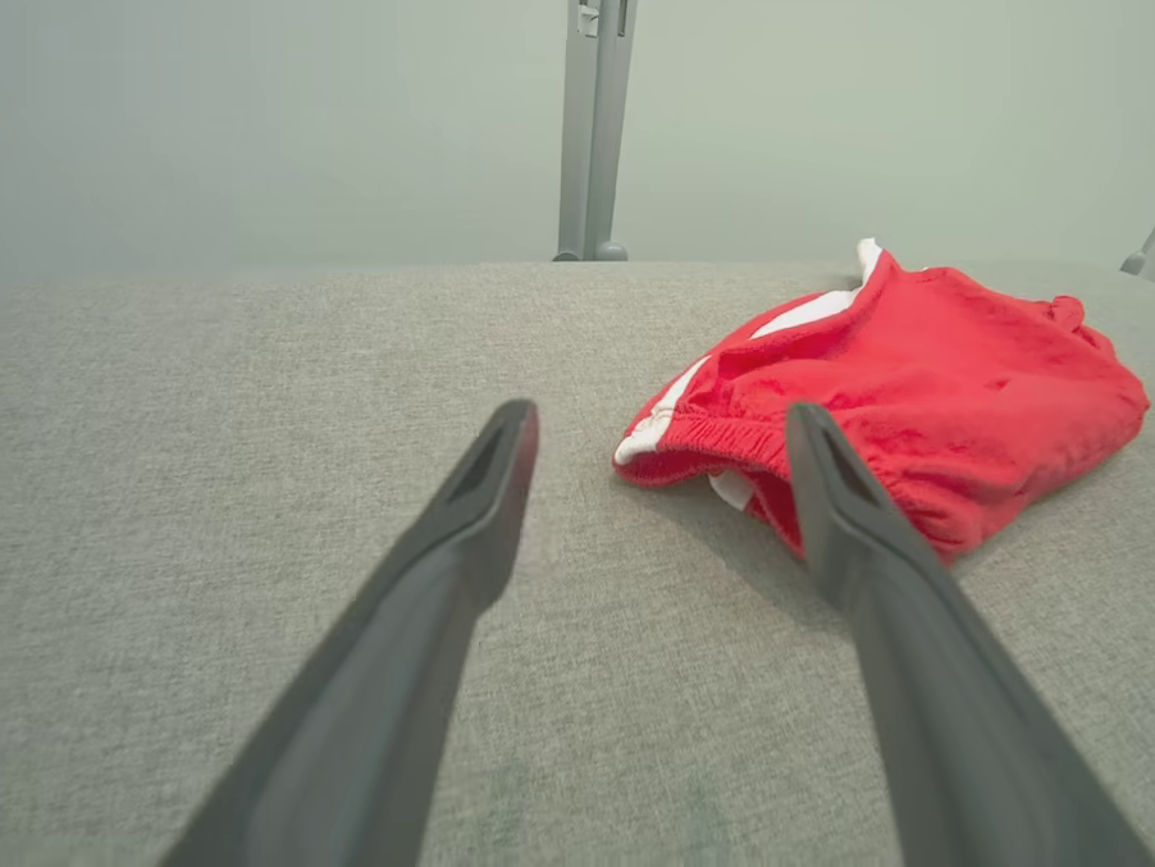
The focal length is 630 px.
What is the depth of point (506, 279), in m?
0.380
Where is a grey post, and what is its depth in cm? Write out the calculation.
Location: (590, 99)
Endpoints: (564, 101), (625, 104)
Size in the image = √((625 - 564)² + (104 - 101)²) = 61 px
Actual size ≈ 6.7 cm
Depth = focal length × actual size / size in the image = 630 × 6.7 / 61 = 69.2 cm
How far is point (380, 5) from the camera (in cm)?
55.2
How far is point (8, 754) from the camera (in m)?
0.140
